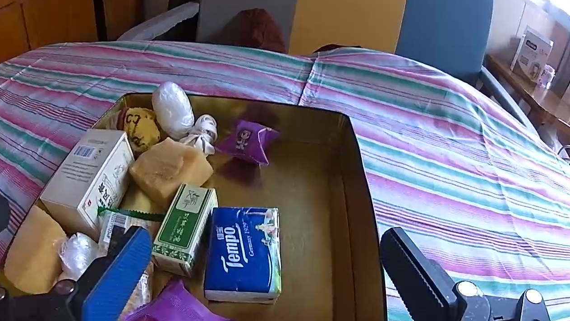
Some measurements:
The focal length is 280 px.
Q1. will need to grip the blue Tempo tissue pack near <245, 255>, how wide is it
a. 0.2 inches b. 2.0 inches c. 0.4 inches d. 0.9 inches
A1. b

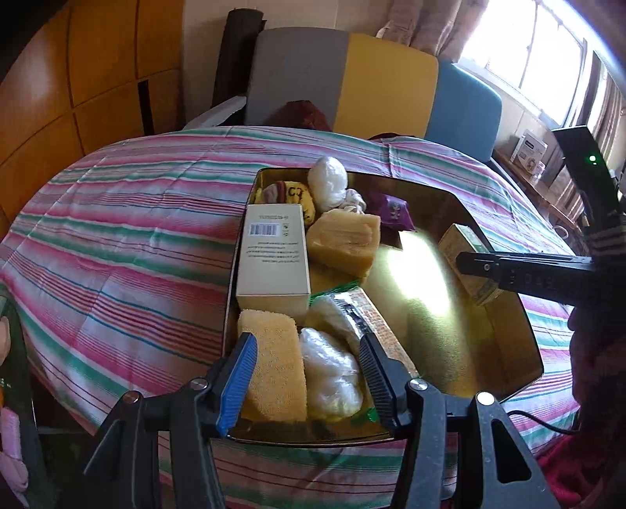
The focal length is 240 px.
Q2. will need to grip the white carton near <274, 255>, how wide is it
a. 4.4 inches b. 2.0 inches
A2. b

